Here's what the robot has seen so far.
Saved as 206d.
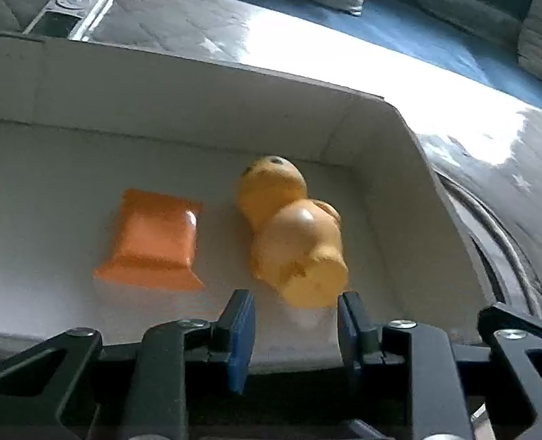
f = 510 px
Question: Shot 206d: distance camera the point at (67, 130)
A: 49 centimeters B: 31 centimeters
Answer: B

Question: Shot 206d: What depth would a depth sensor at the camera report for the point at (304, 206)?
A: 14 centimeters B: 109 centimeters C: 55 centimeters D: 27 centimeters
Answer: D

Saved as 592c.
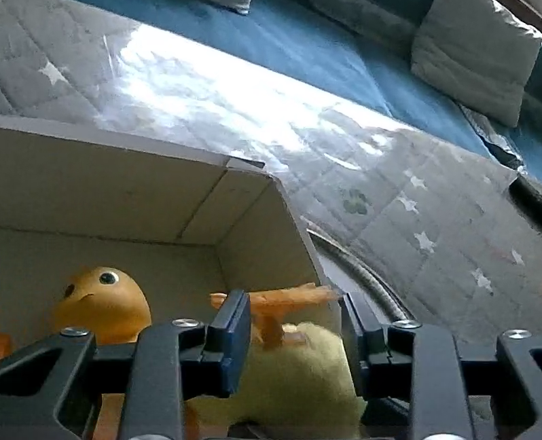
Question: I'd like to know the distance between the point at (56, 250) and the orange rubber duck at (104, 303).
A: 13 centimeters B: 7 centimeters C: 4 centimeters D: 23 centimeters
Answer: B

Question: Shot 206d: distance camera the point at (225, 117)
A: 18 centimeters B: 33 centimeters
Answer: B

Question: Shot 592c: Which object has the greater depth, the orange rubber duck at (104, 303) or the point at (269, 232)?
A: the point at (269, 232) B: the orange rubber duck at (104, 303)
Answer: A

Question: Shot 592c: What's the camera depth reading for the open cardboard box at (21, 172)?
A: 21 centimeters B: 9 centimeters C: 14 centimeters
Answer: A

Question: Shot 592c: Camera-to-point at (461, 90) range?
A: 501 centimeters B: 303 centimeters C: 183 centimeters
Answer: C

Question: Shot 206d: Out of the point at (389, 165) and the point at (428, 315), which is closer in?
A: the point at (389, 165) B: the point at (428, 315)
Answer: B

